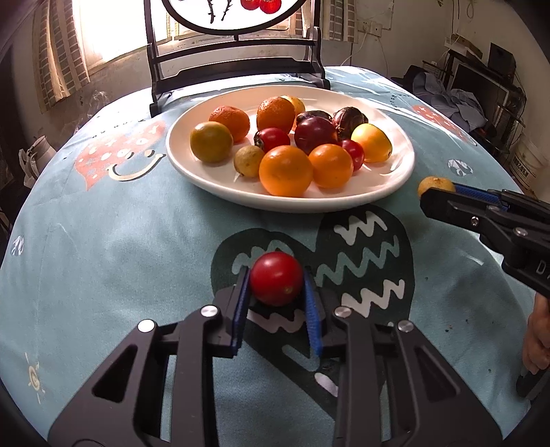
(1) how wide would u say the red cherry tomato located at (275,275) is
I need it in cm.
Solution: 2.8
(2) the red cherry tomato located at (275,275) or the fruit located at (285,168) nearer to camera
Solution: red cherry tomato
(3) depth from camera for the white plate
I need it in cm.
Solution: 17.1
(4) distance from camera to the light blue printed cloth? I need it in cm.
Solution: 12.7
